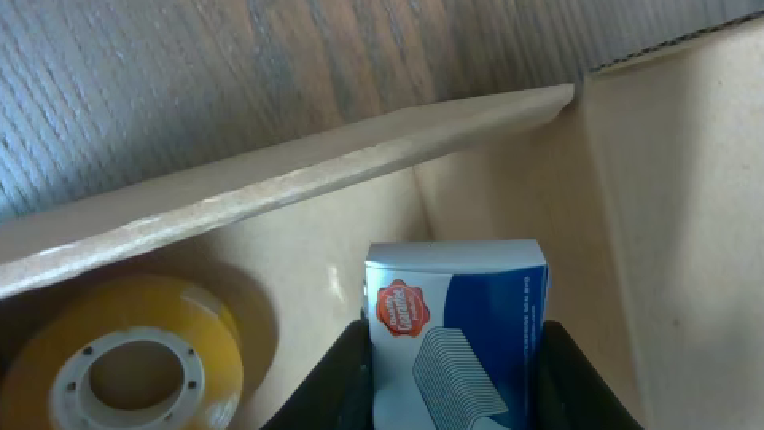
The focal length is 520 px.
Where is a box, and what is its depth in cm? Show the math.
Pixel: (456, 292)
Endpoints: (373, 347), (537, 347)
Size in the image = 537 − 373 = 164 px
Physical size ≈ 2.6 cm
Distance from the camera = focal length × physical size ÷ size in the image = 520 × 2.6 ÷ 164 = 8.2 cm
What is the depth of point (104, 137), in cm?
14.7
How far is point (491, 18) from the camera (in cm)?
19.4
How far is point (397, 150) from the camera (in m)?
0.080
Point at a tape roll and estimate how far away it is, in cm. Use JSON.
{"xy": [148, 312], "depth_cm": 13.8}
